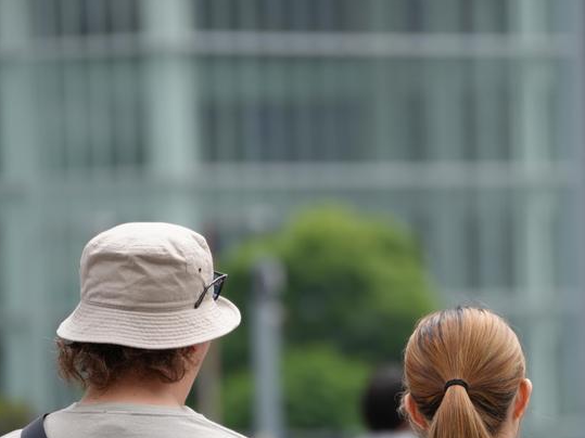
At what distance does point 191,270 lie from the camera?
6591mm

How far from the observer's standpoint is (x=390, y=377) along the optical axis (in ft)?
44.0

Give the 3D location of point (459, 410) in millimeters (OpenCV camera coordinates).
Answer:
(282, 323, 6229)

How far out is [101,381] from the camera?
652cm

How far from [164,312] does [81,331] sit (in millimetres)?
158

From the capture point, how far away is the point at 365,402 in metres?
13.6

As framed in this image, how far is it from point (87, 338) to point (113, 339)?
5cm

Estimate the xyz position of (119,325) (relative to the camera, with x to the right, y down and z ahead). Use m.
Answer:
(-0.30, 0.19, 6.43)

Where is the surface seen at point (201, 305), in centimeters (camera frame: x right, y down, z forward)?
(-16, 15, 659)

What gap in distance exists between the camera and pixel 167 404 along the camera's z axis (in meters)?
6.48

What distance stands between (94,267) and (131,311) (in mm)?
142

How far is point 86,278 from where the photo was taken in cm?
660

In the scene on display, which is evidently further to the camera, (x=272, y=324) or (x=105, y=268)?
(x=272, y=324)

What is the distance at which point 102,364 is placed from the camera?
6.48m

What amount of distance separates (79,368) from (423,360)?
62 cm

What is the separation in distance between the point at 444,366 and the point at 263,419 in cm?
4807

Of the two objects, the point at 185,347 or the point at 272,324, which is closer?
the point at 185,347

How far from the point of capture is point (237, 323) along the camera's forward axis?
258 inches

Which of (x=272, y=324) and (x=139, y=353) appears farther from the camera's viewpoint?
(x=272, y=324)

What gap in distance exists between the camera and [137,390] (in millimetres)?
6497

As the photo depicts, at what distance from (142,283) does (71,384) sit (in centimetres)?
42
